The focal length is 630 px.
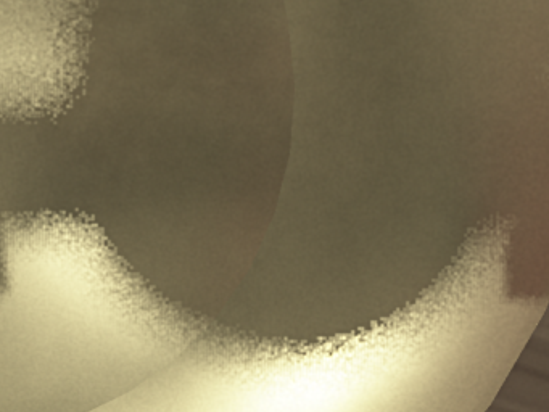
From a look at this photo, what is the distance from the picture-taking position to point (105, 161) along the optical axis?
0.398 ft

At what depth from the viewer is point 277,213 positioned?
12.8 cm

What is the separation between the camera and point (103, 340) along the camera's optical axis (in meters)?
0.132

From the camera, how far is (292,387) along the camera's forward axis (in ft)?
0.434

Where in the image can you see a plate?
(195, 174)

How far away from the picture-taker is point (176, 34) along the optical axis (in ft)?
0.381

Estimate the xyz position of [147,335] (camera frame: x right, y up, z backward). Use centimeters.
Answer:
(-2.7, -2.7, -13.2)

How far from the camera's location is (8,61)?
0.114 meters

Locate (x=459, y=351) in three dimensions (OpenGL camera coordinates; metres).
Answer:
(0.036, -0.029, -0.129)

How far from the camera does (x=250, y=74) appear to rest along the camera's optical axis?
0.393ft

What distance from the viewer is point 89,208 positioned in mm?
123
